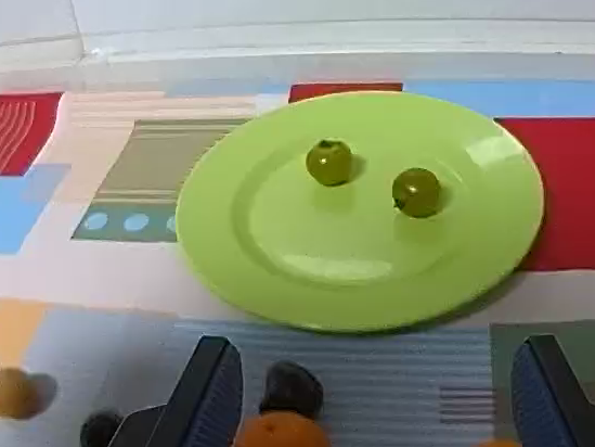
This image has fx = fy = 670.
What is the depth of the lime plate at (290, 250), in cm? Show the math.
Physical size ≈ 21.3 cm
Opposite edges: (176, 212), (542, 212)
Apparent size = 542 − 176 = 366 px
Depth = focal length × physical size ÷ apparent size = 670 × 21.3 ÷ 366 = 39.0 cm
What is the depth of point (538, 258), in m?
0.363
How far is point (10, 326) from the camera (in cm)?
33.8
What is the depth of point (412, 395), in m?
0.298
